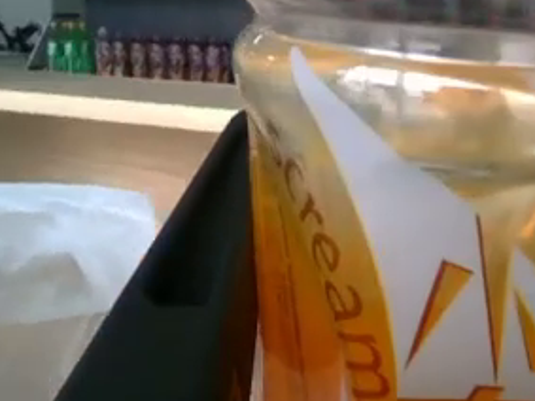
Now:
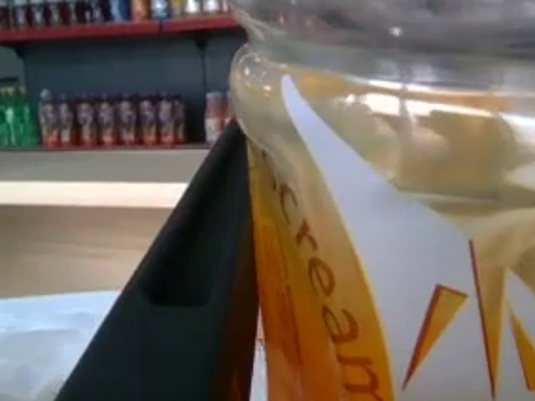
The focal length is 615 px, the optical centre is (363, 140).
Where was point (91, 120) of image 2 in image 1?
[143, 59]
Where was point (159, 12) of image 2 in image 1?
out of view
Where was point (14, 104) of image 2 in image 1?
[73, 39]
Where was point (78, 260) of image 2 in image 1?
[89, 173]
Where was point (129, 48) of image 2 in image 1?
out of view
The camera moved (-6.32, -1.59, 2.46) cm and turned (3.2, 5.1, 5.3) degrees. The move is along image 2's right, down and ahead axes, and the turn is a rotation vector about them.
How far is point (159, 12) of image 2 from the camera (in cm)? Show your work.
Same point in image 1: out of view, so can't triangulate
Depth by eye ~ 186.0 cm
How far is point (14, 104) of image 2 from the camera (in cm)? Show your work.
Same point in image 1: (73, 39)
Lens distortion: small
With the camera's turn undone = (73, 39) rotated by (-3.2, -5.1, -5.3) degrees = (-2, 101)
Parallax in x = -2 - 14 = -16 px
Pixels from centre = -2 - 363 = -365 px
Depth = (focal length * move right - pixels from centre * move ahead) / parallax = (615 * (-6.32) - (-365) * 2.46) / (-16) = (-3886.8 - (-897.9)) / (-16) = -2988.9 / (-16) = 186.8 cm
